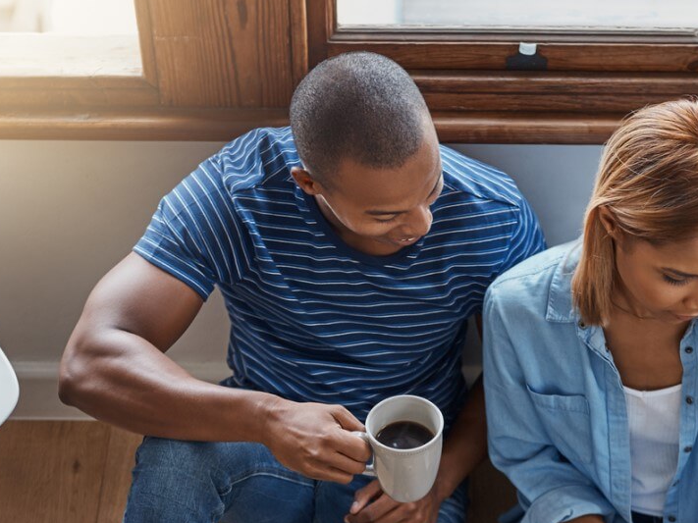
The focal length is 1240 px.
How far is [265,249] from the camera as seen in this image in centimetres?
141

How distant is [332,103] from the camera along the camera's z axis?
123 centimetres

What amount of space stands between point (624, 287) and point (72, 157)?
2.53ft

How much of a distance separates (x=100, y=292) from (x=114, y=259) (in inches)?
16.8

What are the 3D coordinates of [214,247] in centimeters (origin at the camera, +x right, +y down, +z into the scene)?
(-15, -2, 141)

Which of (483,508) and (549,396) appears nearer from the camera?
(549,396)

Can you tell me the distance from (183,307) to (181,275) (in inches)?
1.5

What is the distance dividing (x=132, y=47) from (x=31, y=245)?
34 cm

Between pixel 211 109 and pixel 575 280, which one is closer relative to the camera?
pixel 575 280

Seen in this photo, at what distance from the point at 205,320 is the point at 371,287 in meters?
0.51

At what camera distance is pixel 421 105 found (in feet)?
4.13

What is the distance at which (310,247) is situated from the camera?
1.42 m

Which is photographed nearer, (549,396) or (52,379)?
(549,396)

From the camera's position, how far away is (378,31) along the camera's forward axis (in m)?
1.59

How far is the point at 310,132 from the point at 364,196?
0.09 m

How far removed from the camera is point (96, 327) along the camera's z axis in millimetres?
1353

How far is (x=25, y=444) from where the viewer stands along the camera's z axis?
196 centimetres

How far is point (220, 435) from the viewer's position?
1.34 metres

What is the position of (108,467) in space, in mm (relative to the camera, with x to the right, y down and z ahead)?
(-372, 319, 1920)

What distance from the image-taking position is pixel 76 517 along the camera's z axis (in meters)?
1.84

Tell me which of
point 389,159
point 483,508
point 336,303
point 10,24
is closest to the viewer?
point 389,159

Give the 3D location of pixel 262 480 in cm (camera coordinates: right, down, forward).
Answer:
(-11, 27, 151)

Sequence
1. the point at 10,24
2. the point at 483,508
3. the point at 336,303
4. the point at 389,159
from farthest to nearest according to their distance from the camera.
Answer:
1. the point at 10,24
2. the point at 483,508
3. the point at 336,303
4. the point at 389,159
